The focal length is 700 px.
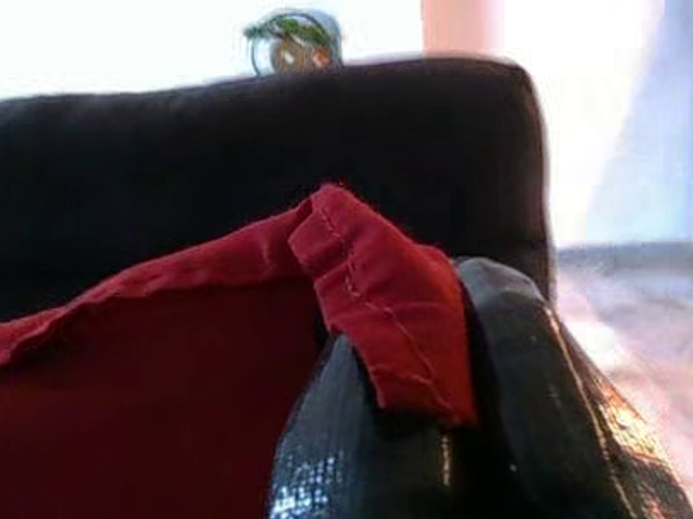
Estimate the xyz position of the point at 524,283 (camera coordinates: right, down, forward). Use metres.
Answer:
(0.020, 0.003, 0.080)

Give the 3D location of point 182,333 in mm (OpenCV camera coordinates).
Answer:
(-24, 11, 103)

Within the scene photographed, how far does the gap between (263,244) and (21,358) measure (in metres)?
0.043

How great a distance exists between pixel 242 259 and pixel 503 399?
0.056 meters

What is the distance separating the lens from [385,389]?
0.198ft

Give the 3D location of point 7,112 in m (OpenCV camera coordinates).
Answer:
(-0.392, -0.171, 0.795)

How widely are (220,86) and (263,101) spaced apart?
0.057 meters

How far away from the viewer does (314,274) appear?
0.278 feet

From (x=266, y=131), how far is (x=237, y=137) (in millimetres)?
33

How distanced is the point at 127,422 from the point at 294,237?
0.114 feet

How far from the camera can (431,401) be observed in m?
0.061

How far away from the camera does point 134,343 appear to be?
104mm

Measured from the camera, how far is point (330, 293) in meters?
0.075

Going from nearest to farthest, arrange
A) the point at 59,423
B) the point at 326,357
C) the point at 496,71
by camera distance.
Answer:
the point at 326,357, the point at 59,423, the point at 496,71

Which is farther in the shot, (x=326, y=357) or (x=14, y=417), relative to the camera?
(x=14, y=417)

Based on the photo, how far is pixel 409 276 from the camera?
0.075m

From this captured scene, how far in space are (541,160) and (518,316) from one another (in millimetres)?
733

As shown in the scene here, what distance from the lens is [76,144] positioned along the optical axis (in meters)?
0.776

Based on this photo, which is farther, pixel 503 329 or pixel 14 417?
pixel 14 417

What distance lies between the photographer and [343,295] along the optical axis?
74mm

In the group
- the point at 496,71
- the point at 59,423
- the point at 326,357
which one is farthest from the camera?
the point at 496,71

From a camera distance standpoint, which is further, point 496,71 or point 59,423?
point 496,71

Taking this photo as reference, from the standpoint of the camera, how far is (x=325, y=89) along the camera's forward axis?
0.755m
